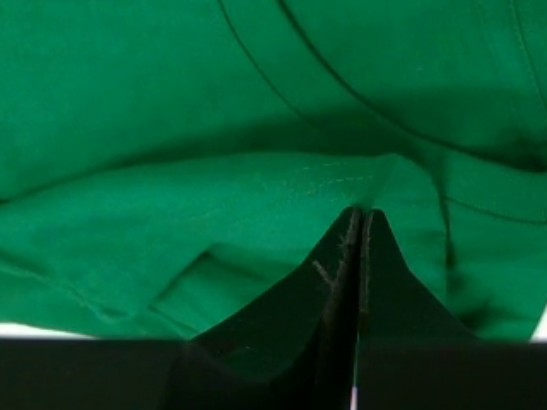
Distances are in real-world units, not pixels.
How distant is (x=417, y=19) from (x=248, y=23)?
0.176 ft

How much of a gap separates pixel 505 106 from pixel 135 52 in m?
0.123

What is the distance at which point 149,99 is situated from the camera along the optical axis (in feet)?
0.782

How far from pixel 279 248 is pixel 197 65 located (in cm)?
7.1

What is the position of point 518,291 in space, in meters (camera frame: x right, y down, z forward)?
(0.084, 0.030, 0.223)

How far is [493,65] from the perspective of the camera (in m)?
0.190

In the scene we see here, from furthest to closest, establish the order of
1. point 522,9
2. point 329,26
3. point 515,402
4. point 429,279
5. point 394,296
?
point 429,279 → point 329,26 → point 522,9 → point 394,296 → point 515,402

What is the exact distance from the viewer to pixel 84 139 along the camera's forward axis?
0.257 meters

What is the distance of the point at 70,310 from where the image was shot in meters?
0.303

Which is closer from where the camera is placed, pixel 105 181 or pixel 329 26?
pixel 329 26

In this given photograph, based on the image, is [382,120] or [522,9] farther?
[382,120]

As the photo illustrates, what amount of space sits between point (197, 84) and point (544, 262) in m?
0.129

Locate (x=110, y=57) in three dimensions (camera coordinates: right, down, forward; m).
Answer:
(-0.055, -0.050, 0.235)

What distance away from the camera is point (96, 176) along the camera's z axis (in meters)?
0.260

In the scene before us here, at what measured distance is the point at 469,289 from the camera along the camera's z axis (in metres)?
0.228

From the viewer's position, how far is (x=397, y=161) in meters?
0.210

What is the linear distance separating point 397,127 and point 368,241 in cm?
9.5

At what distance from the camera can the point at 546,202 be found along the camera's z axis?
194 mm

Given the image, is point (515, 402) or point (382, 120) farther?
point (382, 120)

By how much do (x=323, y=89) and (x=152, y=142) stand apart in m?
0.069

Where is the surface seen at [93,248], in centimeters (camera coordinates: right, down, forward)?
(-6.8, 1.6, 27.7)

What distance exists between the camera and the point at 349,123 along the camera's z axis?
215 millimetres

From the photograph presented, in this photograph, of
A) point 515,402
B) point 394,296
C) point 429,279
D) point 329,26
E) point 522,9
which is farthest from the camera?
point 429,279
